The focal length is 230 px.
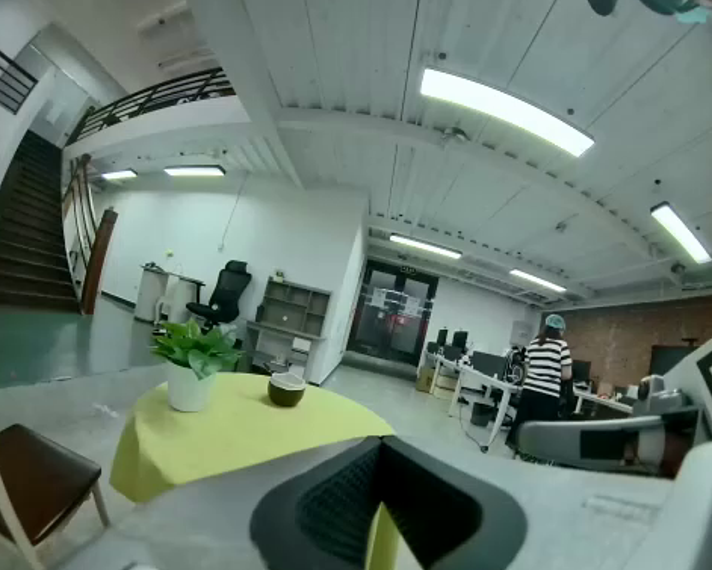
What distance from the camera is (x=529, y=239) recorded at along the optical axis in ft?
9.29

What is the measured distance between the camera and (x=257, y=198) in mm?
3227

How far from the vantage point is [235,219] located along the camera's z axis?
3.18 meters

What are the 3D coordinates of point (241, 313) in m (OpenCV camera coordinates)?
(-1.523, 0.350, 2.851)

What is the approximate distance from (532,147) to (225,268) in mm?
3632

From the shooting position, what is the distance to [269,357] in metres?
2.63

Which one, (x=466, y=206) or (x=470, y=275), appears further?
(x=470, y=275)

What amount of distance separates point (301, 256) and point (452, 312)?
3282 mm

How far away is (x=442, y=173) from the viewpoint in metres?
2.34

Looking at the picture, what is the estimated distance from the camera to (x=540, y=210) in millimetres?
2208

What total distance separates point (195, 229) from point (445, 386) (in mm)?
4869

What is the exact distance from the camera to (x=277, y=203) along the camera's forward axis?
318.4 cm

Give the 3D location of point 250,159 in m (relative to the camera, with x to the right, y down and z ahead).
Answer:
(-1.507, -1.818, 2.996)

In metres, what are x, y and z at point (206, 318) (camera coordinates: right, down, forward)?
(-1.778, 0.349, 2.443)

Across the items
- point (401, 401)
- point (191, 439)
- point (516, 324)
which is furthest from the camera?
point (516, 324)

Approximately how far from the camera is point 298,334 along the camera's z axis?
2526 millimetres

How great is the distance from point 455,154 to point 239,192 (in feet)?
9.86

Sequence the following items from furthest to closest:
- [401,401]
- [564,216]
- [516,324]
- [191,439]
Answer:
[516,324], [401,401], [564,216], [191,439]

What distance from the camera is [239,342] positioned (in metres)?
2.71

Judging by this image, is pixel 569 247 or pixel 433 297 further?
pixel 433 297

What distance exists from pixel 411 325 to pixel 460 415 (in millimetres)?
2151

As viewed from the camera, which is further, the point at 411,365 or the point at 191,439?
the point at 411,365

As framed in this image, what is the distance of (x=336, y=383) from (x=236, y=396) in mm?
2856
